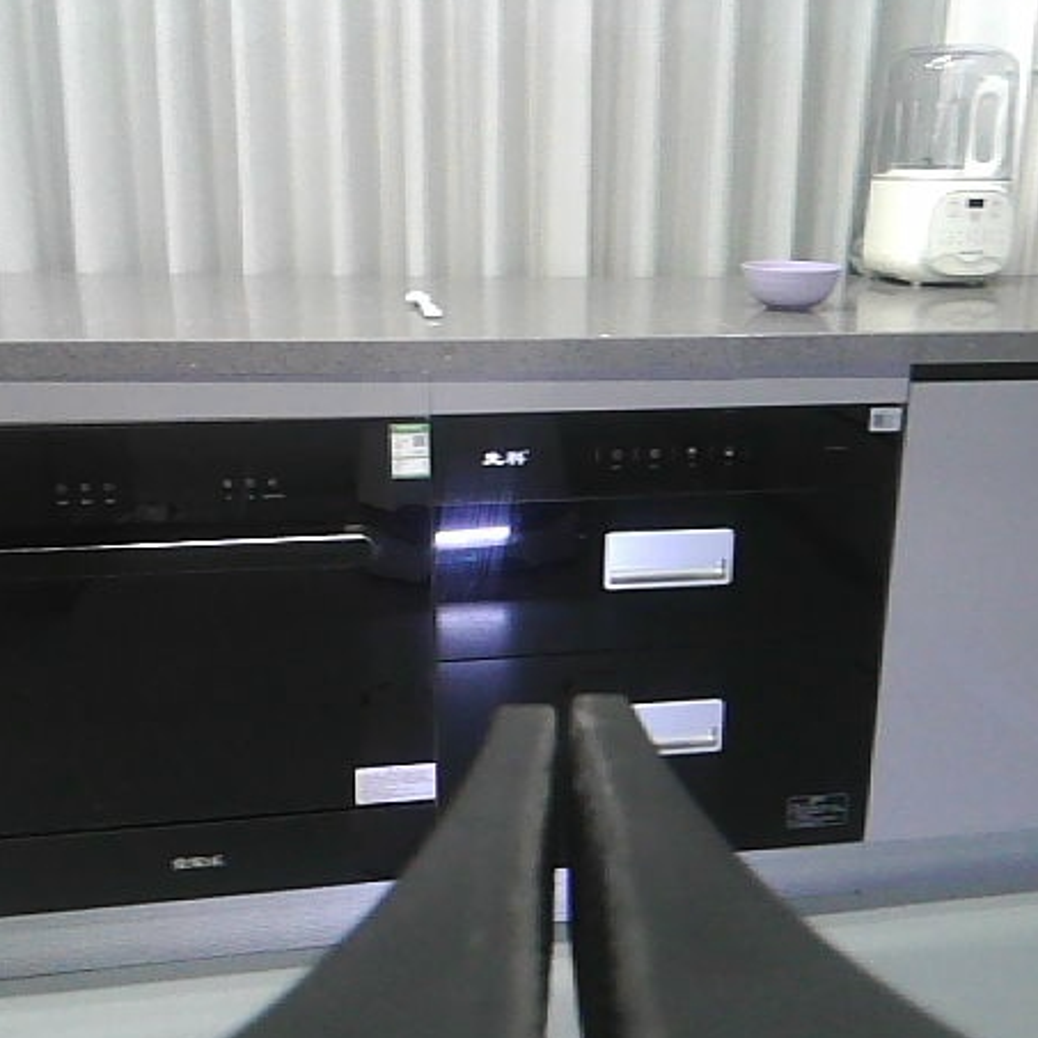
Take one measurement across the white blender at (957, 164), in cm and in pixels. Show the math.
True size: about 20.8 cm
Edge pixels: (874, 162), (1009, 166)
Apparent size = sqrt((1009 - 874)^2 + (166 - 162)^2) = 135 px
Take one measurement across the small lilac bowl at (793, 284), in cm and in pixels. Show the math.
True size: about 11.1 cm
Edge pixels: (748, 284), (835, 284)
Apparent size = 835 - 748 = 87 px
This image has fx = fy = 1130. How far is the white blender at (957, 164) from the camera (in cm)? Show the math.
Distance from the camera = focal length * true size / apparent size = 1130 * 20.8 / 135 = 174.1 cm
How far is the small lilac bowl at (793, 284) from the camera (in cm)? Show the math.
Distance from the camera = focal length * true size / apparent size = 1130 * 11.1 / 87 = 144.2 cm
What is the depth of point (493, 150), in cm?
179.9
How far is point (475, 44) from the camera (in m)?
1.773
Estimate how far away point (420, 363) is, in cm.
125.7
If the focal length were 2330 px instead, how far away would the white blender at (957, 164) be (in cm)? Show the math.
Distance from the camera = focal length * true size / apparent size = 2330 * 20.8 / 135 = 359.0 cm
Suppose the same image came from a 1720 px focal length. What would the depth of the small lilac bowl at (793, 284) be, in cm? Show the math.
Distance from the camera = focal length * true size / apparent size = 1720 * 11.1 / 87 = 219.4 cm
